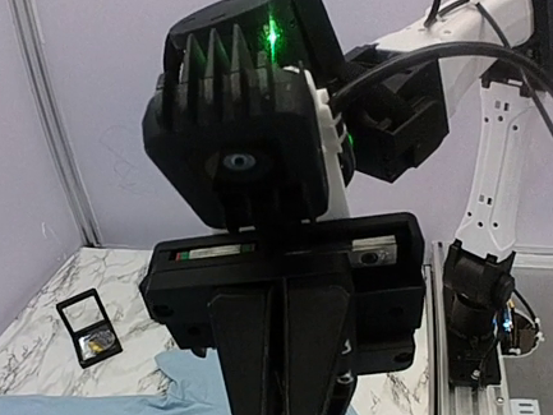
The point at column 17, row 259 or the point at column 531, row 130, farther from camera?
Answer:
The point at column 17, row 259.
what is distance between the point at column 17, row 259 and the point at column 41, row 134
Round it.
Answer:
0.26 m.
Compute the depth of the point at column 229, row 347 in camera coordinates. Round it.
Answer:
0.12 m.
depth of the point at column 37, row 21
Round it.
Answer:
0.71 m.
